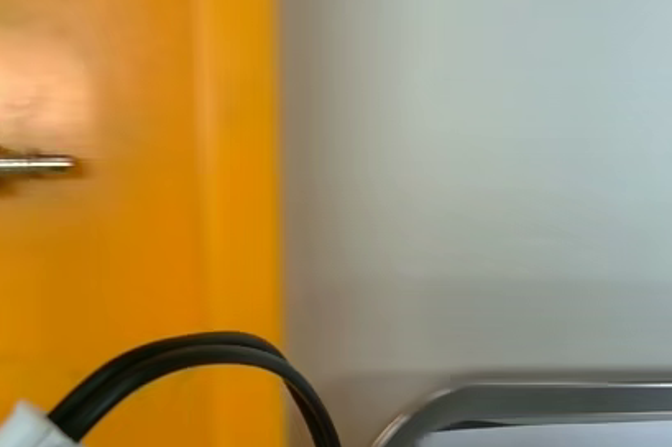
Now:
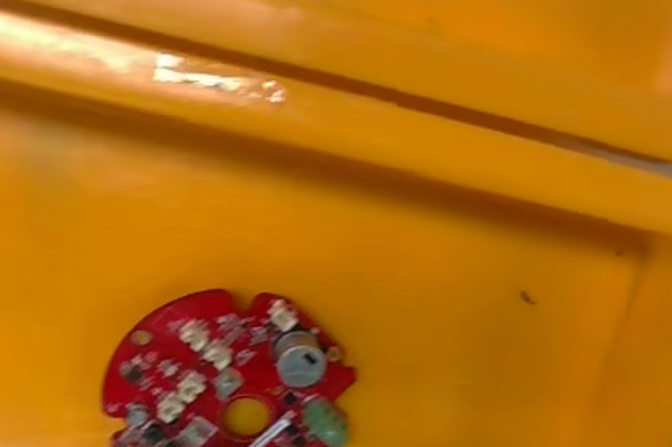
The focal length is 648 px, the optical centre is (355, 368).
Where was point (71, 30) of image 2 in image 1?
out of view
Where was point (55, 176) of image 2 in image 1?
out of view
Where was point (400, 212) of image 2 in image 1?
out of view
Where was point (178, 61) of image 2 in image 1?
out of view
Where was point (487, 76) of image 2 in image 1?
out of view
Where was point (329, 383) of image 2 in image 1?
out of view
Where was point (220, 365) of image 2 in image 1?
out of view
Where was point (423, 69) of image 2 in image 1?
out of view
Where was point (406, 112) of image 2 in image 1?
out of view
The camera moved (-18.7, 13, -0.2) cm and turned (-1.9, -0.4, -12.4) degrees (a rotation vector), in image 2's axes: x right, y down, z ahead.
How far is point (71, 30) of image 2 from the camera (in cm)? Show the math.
Same point in image 1: out of view, so can't triangulate
Depth by eye ≈ 15.3 cm
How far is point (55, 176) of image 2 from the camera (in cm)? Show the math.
Same point in image 1: out of view, so can't triangulate
Depth by eye ≈ 22.2 cm
